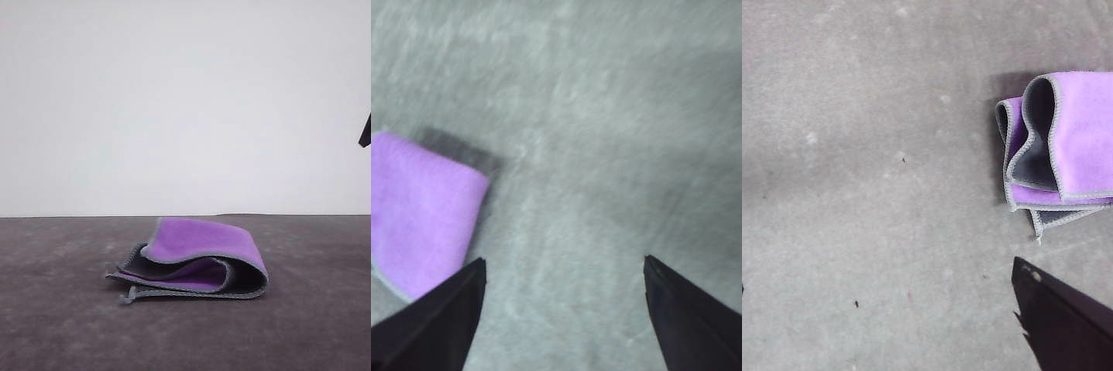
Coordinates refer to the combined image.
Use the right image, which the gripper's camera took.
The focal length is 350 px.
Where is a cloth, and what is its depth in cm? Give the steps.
Location: (1059, 147)
Edges: (1054, 73), (1054, 225)
Size in the image = 225 - 73 = 152 px
Physical size ≈ 13.1 cm
Depth = focal length · physical size / size in the image = 350 · 13.1 / 152 = 30.2 cm
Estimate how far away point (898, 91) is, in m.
0.313
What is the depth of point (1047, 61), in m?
0.349
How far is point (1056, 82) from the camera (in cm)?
28.2
